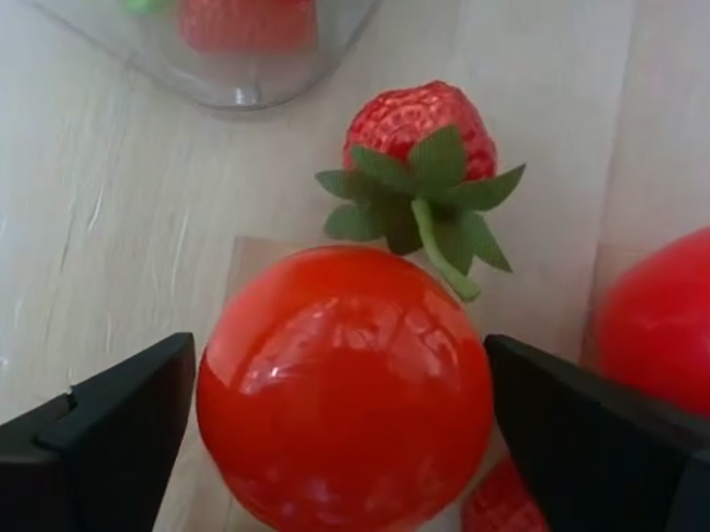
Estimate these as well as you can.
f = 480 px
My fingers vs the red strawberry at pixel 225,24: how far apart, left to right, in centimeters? Centering the tool tip on the red strawberry at pixel 225,24 calls for a sideways translation of 2.4 cm to the left.
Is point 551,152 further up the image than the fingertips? Yes.
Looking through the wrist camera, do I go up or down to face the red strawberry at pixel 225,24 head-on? Pointing the TCP at the red strawberry at pixel 225,24 means moving it in the image up.
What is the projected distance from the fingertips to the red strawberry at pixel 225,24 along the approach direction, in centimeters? Along the gripper's pointing direction, the red strawberry at pixel 225,24 lies ahead of the fingertips by 0.7 cm.
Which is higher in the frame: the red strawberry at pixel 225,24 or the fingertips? In the frame, the red strawberry at pixel 225,24 appears higher than the fingertips.
